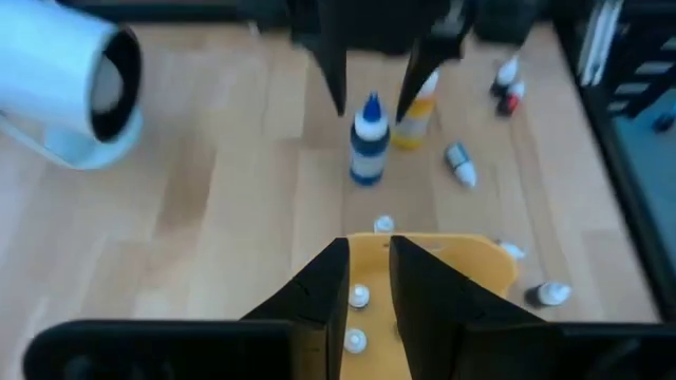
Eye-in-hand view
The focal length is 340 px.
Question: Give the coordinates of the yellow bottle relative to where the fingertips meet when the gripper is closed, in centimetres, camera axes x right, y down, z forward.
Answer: 6.0, -8.3, 24.2

